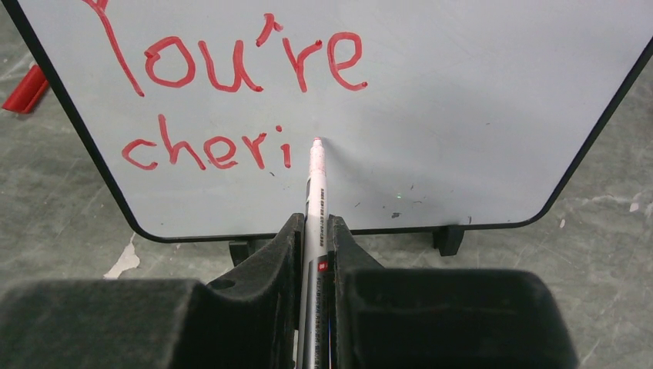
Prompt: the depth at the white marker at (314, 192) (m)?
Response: 0.145 m.

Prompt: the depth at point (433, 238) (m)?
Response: 0.278 m.

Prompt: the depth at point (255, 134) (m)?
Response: 0.185 m.

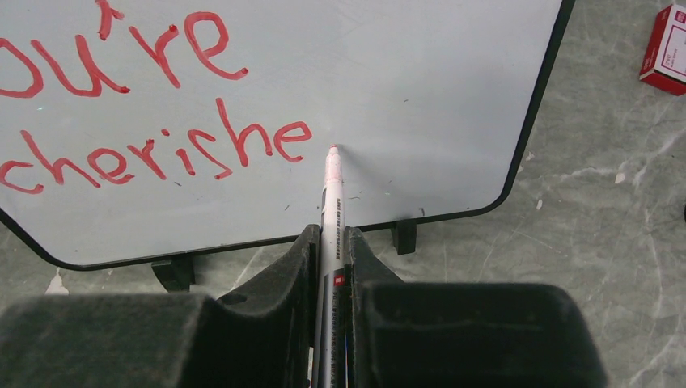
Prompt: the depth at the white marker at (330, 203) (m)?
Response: 0.150 m.

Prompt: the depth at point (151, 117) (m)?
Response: 0.166 m.

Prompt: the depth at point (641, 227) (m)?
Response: 0.280 m.

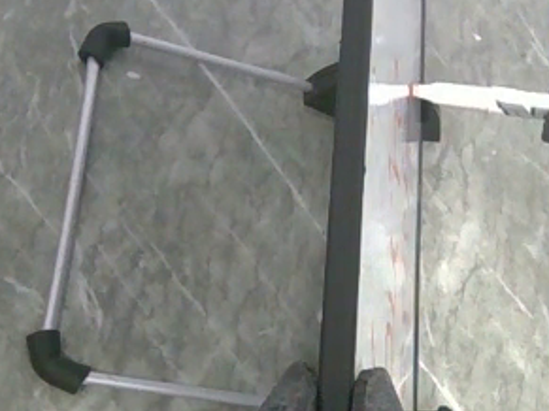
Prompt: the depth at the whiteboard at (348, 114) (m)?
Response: 0.146 m.

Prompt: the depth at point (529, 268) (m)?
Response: 0.426 m.

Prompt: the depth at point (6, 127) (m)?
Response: 0.326 m.

